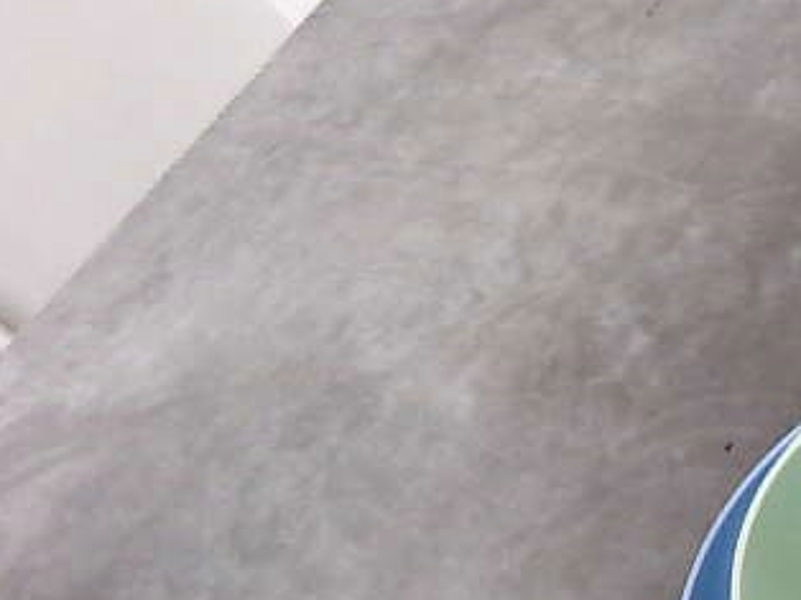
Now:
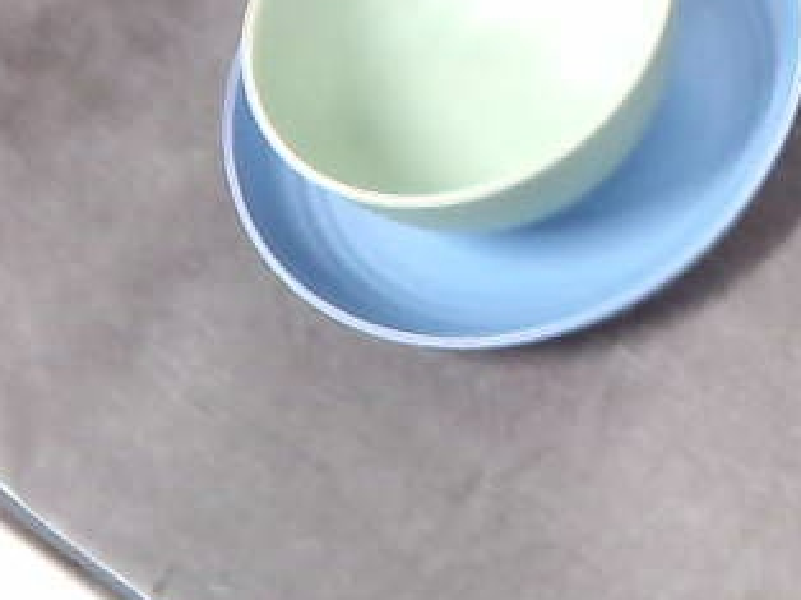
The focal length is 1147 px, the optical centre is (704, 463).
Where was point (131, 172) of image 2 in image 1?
out of view
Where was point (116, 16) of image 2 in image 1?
[331, 509]
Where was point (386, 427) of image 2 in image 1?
out of view
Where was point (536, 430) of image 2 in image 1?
out of view
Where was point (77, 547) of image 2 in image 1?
out of view
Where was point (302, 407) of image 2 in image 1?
out of view
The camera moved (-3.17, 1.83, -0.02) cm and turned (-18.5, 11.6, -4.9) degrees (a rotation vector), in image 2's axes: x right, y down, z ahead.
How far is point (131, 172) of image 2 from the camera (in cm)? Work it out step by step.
In image 1: out of view, so can't triangulate
Depth: about 42.9 cm
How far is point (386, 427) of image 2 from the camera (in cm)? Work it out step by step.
In image 1: out of view, so can't triangulate
Depth: about 37.4 cm
